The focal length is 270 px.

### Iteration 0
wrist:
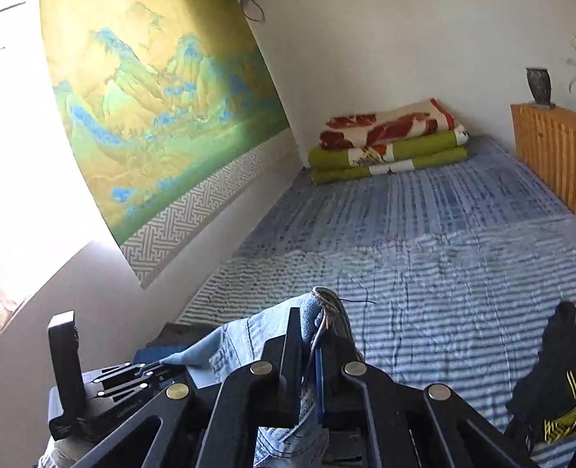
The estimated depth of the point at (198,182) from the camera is 102.0 cm.
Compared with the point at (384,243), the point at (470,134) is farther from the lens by 57.1 cm.
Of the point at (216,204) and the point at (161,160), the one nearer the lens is the point at (161,160).

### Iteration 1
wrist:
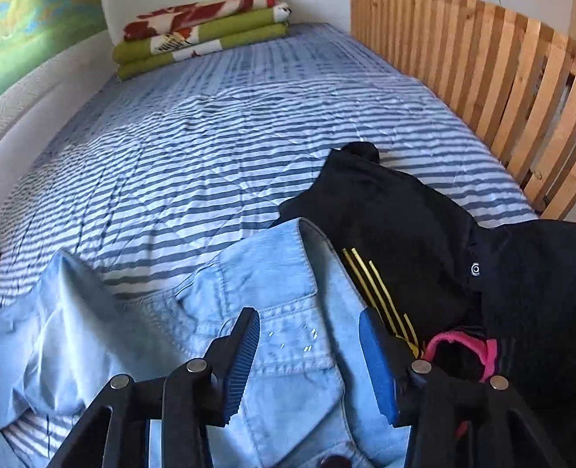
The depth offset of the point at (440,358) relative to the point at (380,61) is -49.3 cm.
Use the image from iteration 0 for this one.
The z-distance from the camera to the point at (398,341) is 47.6 cm.
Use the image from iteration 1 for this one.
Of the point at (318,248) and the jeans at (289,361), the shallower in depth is the jeans at (289,361).

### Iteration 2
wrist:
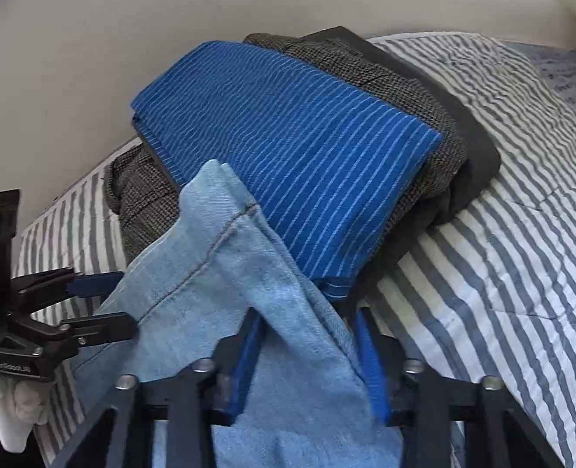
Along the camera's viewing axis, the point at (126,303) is 14.2 cm out.

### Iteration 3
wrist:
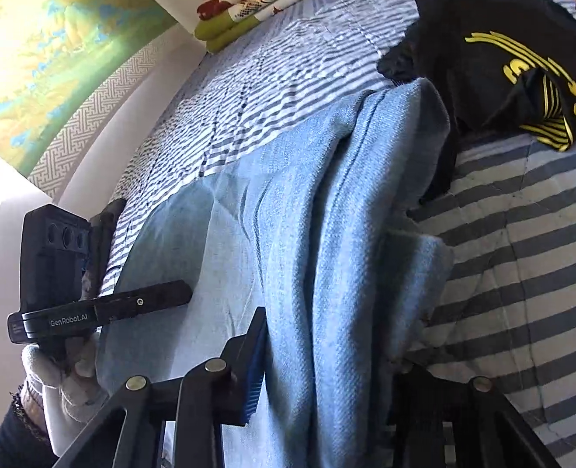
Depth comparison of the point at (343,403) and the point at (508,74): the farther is the point at (508,74).
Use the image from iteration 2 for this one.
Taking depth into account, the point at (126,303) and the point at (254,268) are 9.6 cm apart.
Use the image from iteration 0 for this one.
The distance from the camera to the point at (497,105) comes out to 117.8 cm.
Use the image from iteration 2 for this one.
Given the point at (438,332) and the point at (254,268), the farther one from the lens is the point at (438,332).
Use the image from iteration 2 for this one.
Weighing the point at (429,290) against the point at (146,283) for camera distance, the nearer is the point at (146,283).
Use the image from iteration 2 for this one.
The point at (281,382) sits 12.0 cm from the camera.
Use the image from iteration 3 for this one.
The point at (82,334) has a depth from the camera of 18.5 cm.
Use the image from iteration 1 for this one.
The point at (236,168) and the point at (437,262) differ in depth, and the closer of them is the point at (437,262).
